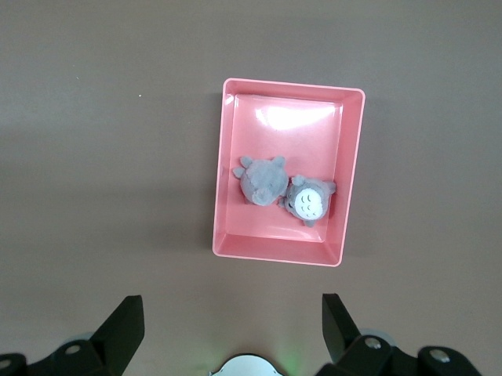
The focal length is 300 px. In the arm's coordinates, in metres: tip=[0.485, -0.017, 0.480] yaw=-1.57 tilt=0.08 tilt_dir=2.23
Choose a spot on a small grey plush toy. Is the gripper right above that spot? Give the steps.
Small grey plush toy: pixel (263, 178)
Where the gripper would land: (258, 185)
Error right in the image ≈ 0.011 m
Error up in the image ≈ 0.013 m
Image right, in the arm's axes = (cos(yaw), sin(yaw)) = (cos(-1.57), sin(-1.57)) = (0.001, -1.000)
Image up, in the arm's axes = (-sin(yaw), cos(yaw)) = (1.000, 0.001)
Move = error right × image right + error up × image up = 0.011 × (0.001, -1.000) + 0.013 × (1.000, 0.001) = (0.013, -0.011) m
New position = tip + move = (0.485, -0.017) + (0.013, -0.011) = (0.498, -0.028) m
Length of the move = √(0.013² + (-0.011)²) = 0.017 m
Lined up (within 0.02 m)? 0.017 < 0.02, so yes
